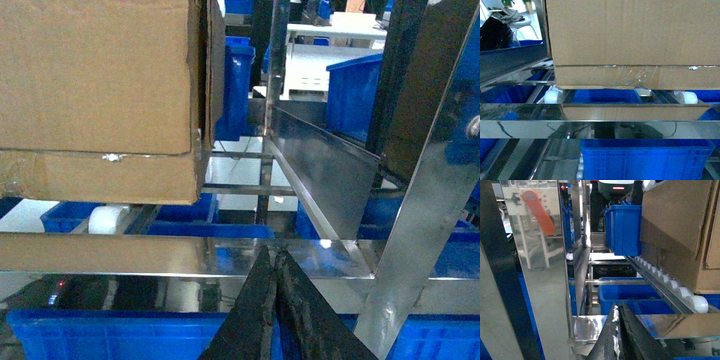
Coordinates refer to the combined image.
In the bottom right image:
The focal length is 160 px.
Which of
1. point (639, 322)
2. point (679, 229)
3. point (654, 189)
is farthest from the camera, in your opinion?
point (654, 189)

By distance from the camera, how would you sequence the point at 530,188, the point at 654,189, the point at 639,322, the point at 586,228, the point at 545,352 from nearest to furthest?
the point at 639,322 → the point at 530,188 → the point at 545,352 → the point at 654,189 → the point at 586,228

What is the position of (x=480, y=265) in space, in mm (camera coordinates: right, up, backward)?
(-107, 4, -146)

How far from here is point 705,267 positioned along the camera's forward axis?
0.25 metres

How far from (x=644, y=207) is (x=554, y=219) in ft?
1.47

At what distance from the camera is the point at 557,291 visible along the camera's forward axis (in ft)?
0.53

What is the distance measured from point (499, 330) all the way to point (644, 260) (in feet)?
1.50

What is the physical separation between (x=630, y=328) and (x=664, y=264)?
0.36 meters

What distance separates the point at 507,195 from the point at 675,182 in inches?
12.73

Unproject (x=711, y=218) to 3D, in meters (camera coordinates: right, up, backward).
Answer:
(0.157, 0.073, -0.222)

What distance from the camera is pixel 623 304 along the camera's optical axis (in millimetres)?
92

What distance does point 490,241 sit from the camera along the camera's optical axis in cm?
15.0

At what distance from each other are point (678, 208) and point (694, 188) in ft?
0.18

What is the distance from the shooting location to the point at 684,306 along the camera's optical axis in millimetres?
275

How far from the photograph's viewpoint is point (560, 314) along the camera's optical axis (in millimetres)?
172

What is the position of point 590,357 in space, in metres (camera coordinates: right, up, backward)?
(-0.004, -0.034, -0.063)

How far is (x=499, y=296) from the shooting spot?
0.526ft

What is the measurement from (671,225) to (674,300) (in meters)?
0.16

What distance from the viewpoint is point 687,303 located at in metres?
0.27

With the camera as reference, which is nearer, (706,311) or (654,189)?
(706,311)

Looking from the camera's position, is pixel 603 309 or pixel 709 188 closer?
pixel 709 188

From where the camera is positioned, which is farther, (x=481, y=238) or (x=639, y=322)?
(x=481, y=238)

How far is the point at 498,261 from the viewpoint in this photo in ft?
0.52
